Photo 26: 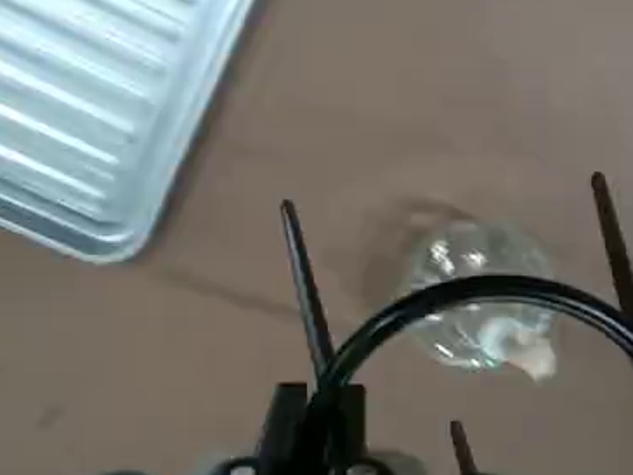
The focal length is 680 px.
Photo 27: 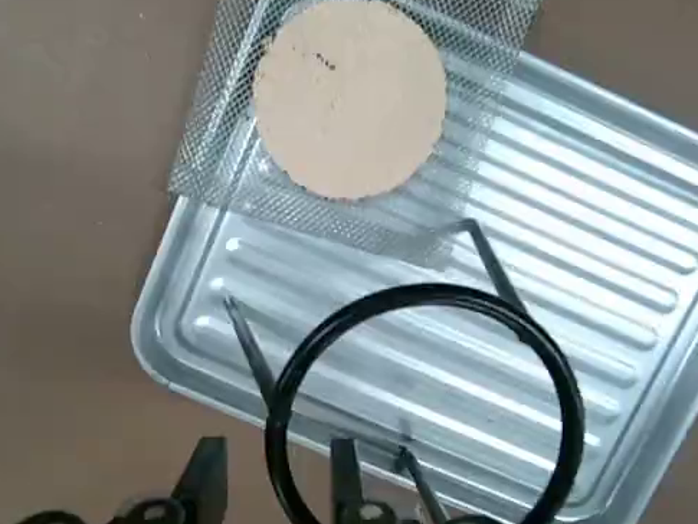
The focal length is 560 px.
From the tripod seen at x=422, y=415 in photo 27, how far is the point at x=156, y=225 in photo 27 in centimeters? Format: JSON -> {"value_cm": 15.7}
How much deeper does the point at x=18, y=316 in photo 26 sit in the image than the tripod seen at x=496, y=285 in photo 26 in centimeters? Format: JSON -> {"value_cm": 24.7}
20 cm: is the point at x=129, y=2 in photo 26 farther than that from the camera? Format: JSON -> {"value": true}
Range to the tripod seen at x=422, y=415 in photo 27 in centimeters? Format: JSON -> {"value_cm": 27.2}
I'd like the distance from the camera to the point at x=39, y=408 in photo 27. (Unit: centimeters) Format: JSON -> {"value_cm": 26.3}
